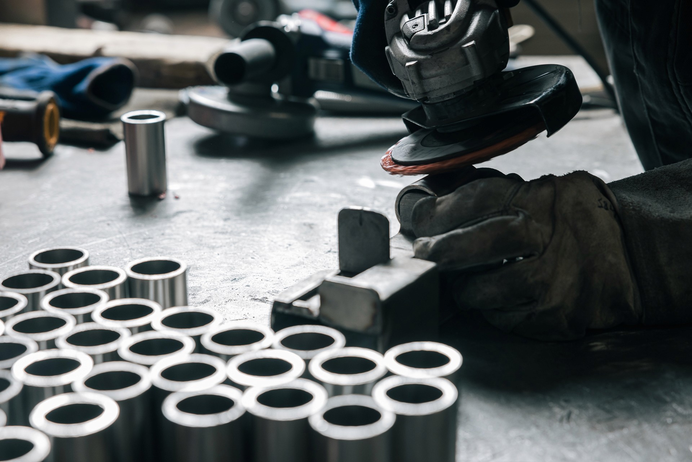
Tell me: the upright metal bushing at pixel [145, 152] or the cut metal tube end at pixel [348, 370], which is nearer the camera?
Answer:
cut metal tube end
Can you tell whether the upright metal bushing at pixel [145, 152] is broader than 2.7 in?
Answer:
No.
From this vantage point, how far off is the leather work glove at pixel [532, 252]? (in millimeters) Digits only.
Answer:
568
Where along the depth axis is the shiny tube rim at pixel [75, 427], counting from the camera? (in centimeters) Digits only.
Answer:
43.8
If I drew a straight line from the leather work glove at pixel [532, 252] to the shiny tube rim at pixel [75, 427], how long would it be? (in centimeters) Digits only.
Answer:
26.2
